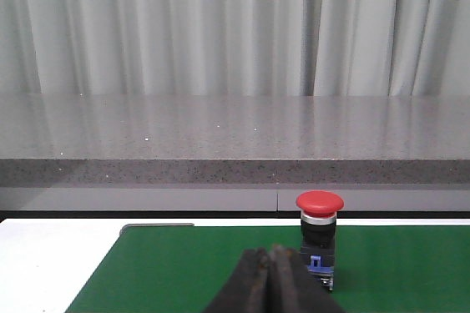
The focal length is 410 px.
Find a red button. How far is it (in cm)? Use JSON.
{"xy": [318, 204], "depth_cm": 33.5}
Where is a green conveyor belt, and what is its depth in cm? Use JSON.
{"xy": [420, 269], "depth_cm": 36.6}
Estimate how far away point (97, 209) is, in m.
0.63
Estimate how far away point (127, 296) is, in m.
0.33
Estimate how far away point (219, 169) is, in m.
0.59
